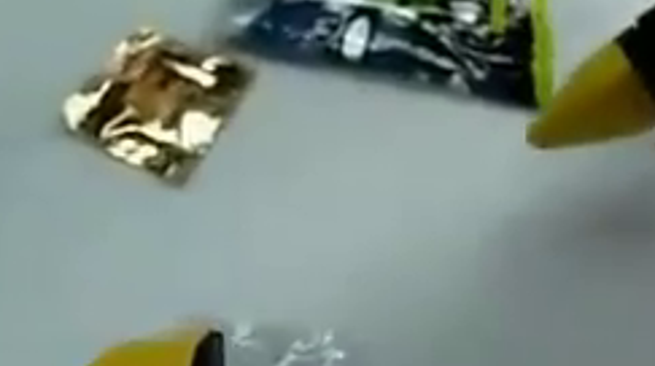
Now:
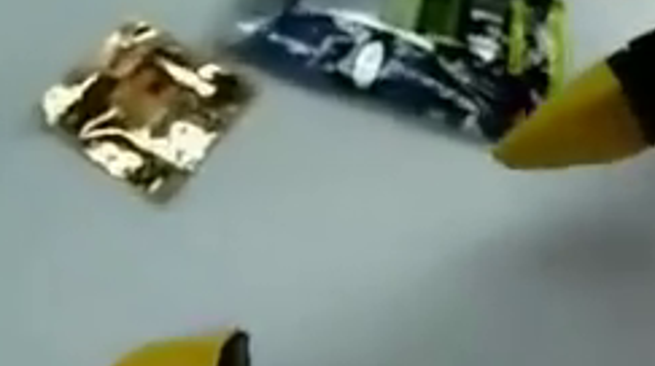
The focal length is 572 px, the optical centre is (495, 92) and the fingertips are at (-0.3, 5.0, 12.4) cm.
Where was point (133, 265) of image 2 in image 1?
[154, 249]
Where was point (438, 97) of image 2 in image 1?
[423, 60]
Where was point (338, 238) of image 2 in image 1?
[340, 200]
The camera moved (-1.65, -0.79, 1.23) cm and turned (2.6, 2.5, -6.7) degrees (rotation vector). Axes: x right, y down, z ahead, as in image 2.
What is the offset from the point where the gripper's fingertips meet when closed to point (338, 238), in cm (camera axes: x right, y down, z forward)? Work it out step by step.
Match in image 1: (340, 200)
Lens distortion: small
Without the rotation = (340, 200) rotated by (-2.6, -2.5, 6.7) degrees = (298, 208)
Disparity in x = 298 - 338 = -40 px
Pixels from centre = 298 - 495 = -197 px
Depth = (focal length * move right - pixels from centre * move ahead) / disparity = (572 * (-1.65) - (-197) * 1.23) / (-40) = (-943.8 - (-242.31)) / (-40) = -701.49 / (-40) = 17.5 cm
Right of the camera: about -5.1 cm
Down from the camera: about 4.7 cm
Offset = (right, down, depth) - fingertips = (-5.1, 4.7, 17.5) - (-0.3, 5.0, 12.4) = (-4.8, -0.3, 5.1) cm
Between the fingers? no
